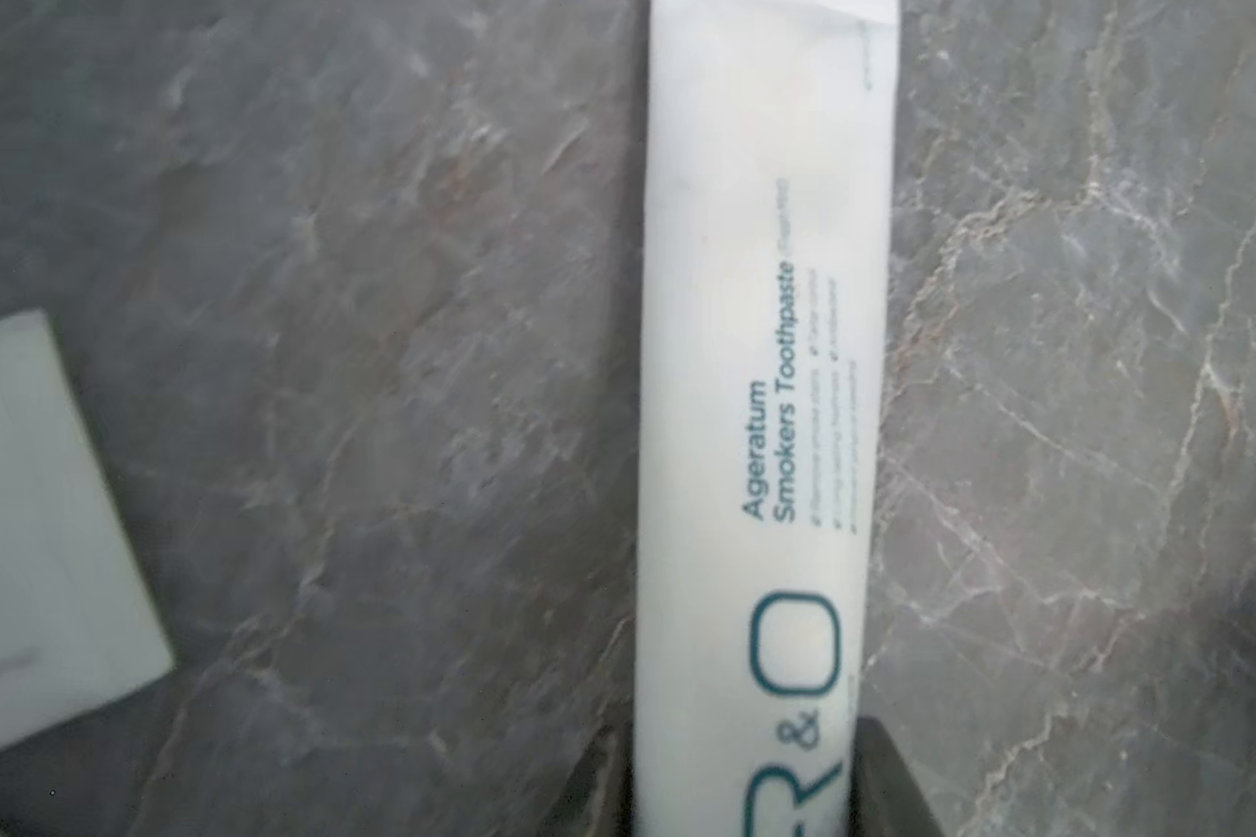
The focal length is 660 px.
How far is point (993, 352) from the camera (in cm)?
11.9
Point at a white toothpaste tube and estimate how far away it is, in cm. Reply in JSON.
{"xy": [761, 340], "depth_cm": 9.2}
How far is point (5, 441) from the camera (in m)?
0.08
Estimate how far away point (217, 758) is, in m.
0.08
